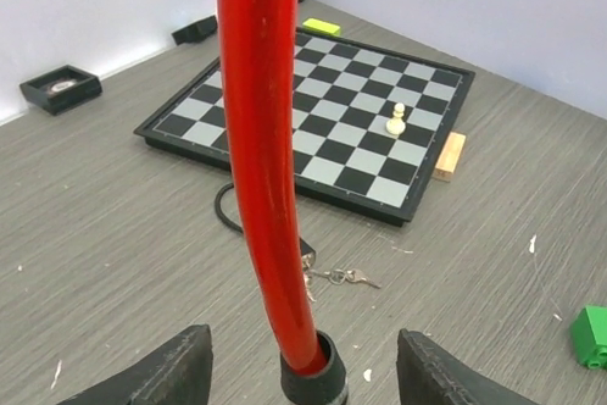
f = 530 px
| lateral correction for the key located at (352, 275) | right |
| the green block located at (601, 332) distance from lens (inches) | 16.5 |
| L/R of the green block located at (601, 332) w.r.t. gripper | right |
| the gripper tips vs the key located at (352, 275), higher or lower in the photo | lower |
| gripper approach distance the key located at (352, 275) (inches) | 9.0 |
